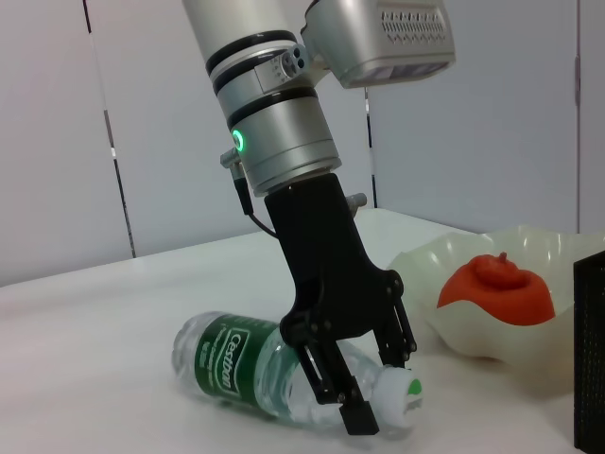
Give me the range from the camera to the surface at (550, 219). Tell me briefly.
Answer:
The surface at (550, 219) is at a depth of 65.3 cm.
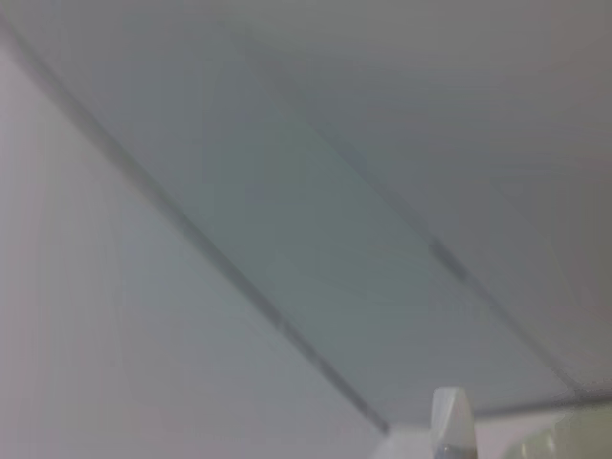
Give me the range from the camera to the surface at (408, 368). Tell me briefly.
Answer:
The surface at (408, 368) is at a depth of 74.3 cm.
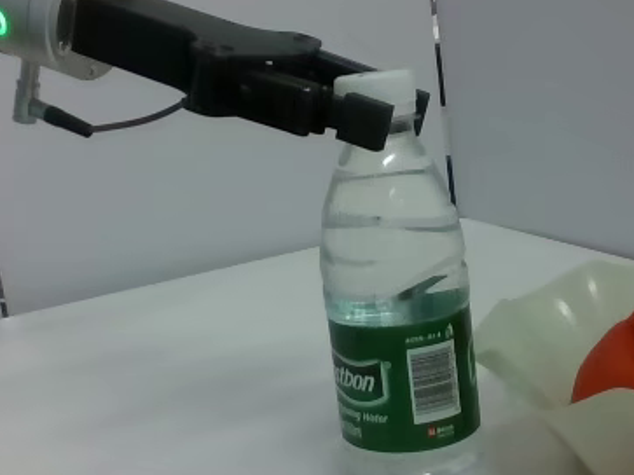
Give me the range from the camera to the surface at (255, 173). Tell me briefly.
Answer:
The surface at (255, 173) is at a depth of 90.0 cm.
